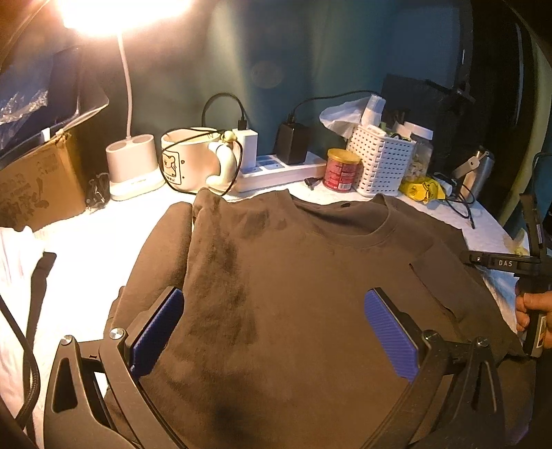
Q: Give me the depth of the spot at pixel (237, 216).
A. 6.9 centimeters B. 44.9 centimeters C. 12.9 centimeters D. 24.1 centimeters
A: D.
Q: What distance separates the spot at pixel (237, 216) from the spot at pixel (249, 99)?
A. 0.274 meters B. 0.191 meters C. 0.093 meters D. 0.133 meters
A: B.
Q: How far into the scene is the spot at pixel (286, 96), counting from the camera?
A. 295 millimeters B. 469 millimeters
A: A.
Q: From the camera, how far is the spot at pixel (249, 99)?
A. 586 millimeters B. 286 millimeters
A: B.
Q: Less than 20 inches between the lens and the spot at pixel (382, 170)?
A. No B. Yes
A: B.
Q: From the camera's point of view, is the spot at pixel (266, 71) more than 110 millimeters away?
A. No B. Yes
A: B.
